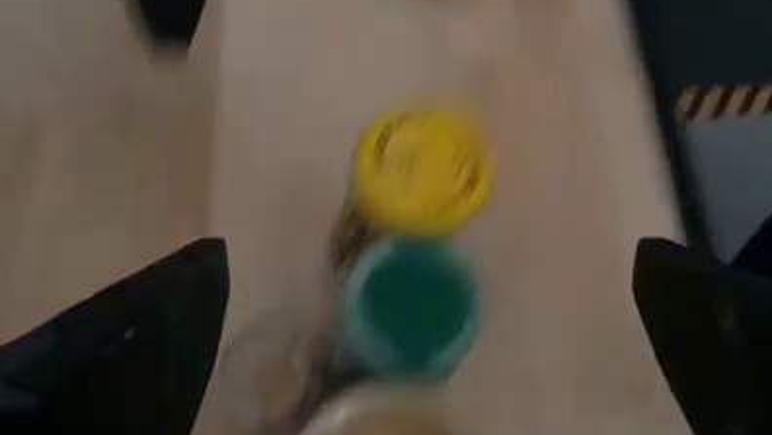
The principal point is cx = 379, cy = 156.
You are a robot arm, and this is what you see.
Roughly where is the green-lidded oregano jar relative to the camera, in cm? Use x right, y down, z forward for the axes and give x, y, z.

(1.0, 4.4, 18.4)

